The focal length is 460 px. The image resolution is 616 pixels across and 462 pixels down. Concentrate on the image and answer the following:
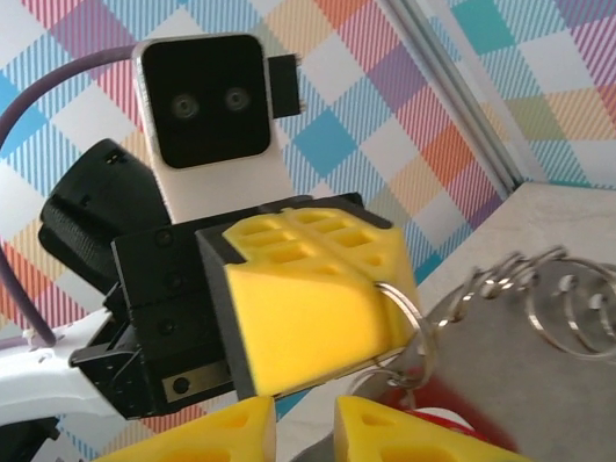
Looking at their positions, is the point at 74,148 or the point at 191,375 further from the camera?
the point at 74,148

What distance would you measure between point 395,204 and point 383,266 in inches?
30.28

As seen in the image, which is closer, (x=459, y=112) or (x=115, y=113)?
(x=115, y=113)

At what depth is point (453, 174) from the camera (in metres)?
0.886

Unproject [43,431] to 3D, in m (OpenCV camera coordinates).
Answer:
(-0.249, 0.188, 0.412)

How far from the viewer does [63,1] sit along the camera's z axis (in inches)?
25.47

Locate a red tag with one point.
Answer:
(455, 403)

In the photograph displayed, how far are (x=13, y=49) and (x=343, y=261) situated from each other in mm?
730

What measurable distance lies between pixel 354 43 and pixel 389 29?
69mm

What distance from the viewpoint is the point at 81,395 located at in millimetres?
292

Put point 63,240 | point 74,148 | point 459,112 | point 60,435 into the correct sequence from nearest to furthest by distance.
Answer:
point 63,240
point 60,435
point 74,148
point 459,112

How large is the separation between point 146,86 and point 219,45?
28 millimetres

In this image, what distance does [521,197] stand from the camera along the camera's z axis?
831 mm

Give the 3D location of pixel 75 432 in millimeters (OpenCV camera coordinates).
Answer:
(-393, 341, 745)

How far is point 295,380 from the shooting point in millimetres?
101

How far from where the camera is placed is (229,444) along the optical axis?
0.070 metres

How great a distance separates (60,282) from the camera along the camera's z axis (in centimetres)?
70.4

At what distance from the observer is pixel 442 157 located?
2.864 ft
